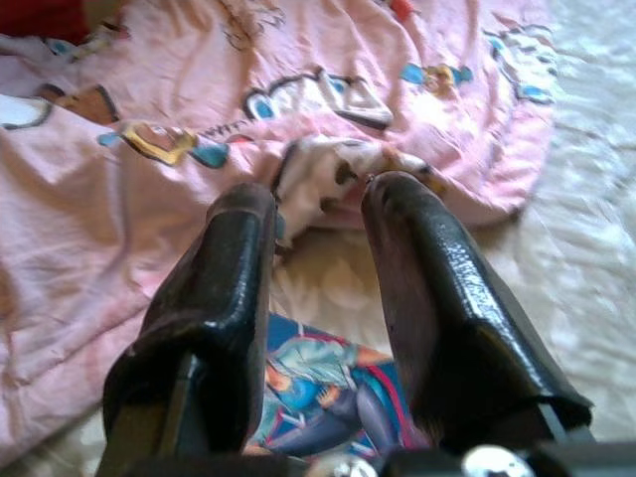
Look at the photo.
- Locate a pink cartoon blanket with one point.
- [150, 89]
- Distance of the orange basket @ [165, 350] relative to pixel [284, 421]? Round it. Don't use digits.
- no orange basket visible
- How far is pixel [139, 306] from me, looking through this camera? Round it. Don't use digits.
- thirty-three centimetres
